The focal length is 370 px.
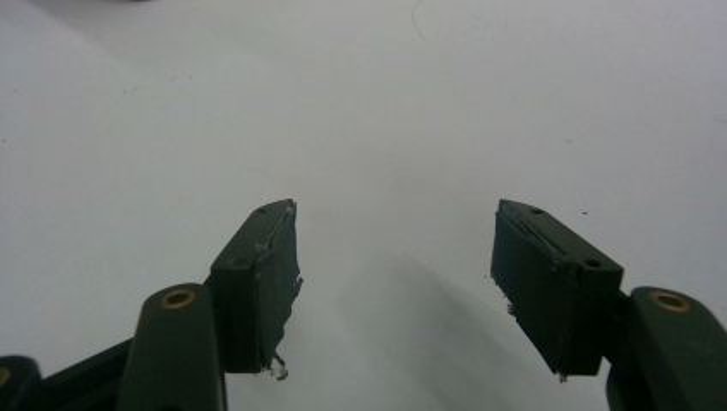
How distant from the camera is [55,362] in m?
0.115

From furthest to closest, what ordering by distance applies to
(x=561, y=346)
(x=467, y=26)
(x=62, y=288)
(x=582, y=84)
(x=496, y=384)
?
(x=467, y=26)
(x=582, y=84)
(x=62, y=288)
(x=496, y=384)
(x=561, y=346)

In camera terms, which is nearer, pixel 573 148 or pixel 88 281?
pixel 88 281

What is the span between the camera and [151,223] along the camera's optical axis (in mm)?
145

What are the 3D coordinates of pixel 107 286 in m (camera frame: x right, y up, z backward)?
(-0.089, -0.029, -0.129)

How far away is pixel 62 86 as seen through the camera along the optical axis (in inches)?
7.85

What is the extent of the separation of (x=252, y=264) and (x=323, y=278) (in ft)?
0.209

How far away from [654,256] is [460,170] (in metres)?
0.075

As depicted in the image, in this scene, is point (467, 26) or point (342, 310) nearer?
point (342, 310)

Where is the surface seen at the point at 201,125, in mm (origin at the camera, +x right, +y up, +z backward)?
(-77, 38, -178)

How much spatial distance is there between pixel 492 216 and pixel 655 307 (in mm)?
83

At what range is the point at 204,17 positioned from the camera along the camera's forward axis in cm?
24.0

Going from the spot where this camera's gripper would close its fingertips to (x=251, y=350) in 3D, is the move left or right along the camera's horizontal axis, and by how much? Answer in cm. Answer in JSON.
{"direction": "left", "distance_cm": 3.0}

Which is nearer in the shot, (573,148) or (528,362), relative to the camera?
(528,362)

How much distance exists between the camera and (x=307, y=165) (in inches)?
6.35

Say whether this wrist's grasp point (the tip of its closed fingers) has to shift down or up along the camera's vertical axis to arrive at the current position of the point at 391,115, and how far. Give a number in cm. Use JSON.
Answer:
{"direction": "up", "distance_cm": 5.0}

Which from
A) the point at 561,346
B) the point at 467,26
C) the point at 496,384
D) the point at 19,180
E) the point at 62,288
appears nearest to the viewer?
the point at 561,346

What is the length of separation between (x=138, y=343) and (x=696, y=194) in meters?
0.193

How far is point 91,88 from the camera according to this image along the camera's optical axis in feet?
0.650

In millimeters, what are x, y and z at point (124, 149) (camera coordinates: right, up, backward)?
(-109, 25, -169)

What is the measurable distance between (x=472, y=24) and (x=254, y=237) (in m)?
0.212

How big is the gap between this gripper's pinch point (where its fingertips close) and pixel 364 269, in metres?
0.026

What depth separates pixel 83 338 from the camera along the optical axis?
0.119m

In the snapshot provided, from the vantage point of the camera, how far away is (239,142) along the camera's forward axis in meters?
0.170

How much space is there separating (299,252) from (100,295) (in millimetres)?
69

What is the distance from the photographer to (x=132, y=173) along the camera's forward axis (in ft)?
0.528

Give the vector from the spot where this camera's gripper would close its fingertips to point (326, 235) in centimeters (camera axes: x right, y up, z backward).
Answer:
(-2.2, -0.5, -2.8)
